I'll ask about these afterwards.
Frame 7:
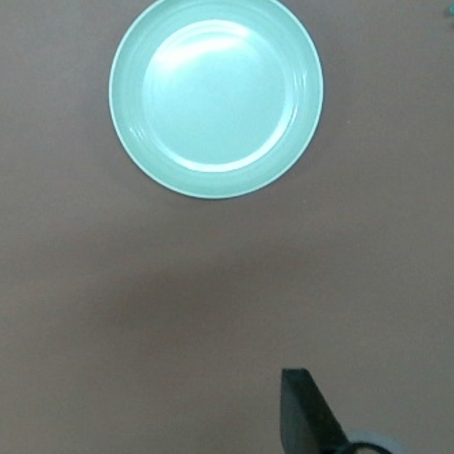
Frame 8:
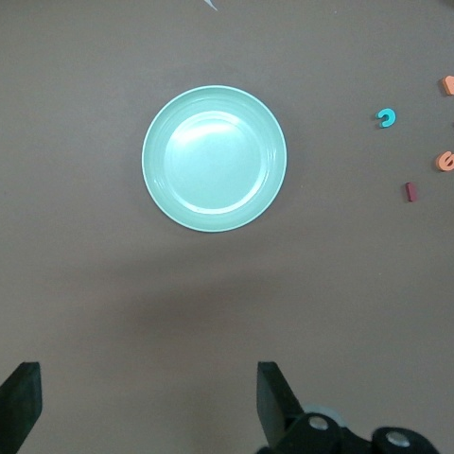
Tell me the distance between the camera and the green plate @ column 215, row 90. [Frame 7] 50.5 cm
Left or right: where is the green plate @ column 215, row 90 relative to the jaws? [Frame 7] right
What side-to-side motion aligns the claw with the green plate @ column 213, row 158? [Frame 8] right 6.8 cm
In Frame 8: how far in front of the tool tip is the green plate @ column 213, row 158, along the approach 36.7 cm
